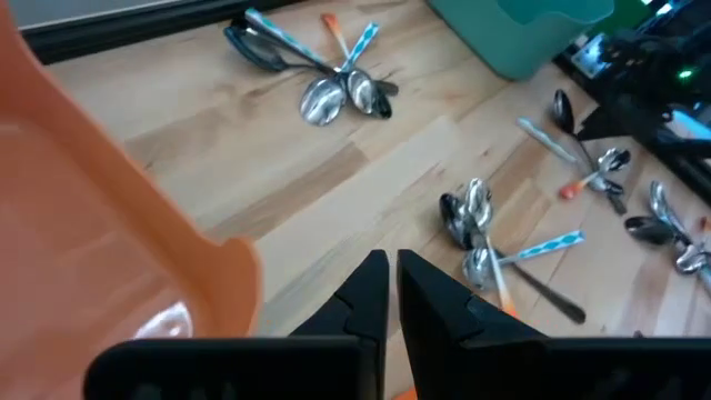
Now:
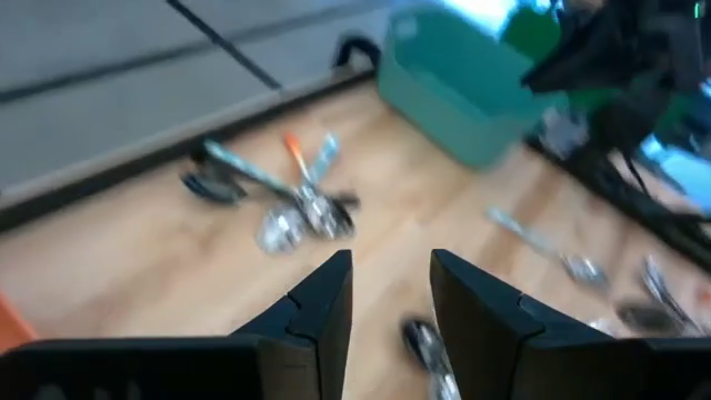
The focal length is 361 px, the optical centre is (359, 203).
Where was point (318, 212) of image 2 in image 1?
[360, 91]
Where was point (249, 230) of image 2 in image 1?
[291, 98]
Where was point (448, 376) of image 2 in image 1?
[479, 251]
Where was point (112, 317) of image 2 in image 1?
[163, 158]
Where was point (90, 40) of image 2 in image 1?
out of view
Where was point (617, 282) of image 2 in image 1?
[629, 203]
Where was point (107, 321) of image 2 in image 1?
[158, 161]
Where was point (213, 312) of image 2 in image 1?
[260, 168]
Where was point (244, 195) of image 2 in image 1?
[286, 66]
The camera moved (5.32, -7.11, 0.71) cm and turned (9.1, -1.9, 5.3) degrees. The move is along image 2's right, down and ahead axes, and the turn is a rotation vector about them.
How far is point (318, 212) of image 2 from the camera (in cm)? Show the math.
Match in image 1: (360, 91)
Lens distortion: small
With the camera's turn undone = (360, 91) rotated by (-9.1, 1.9, -5.3) degrees = (364, 151)
Parallax in y = 151 - 212 = -61 px
Pixels from centre = 151 - 203 = -52 px
Depth = (focal length · move down - pixels from centre · move ahead) / parallax = (361 · (-7.11) - (-52) · 0.71) / (-61) = (-2566.71 - (-36.92)) / (-61) = -2529.79 / (-61) = 41.5 cm
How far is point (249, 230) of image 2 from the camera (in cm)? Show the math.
Match in image 1: (291, 98)
Lens distortion: small
With the camera's turn undone = (291, 98) rotated by (-9.1, 1.9, -5.3) degrees = (299, 164)
Parallax in y = 164 - 230 = -66 px
Pixels from centre = 164 - 203 = -39 px
Depth = (focal length · move down - pixels from centre · move ahead) / parallax = (361 · (-7.11) - (-39) · 0.71) / (-66) = (-2566.71 - (-27.69)) / (-66) = -2539.02 / (-66) = 38.5 cm
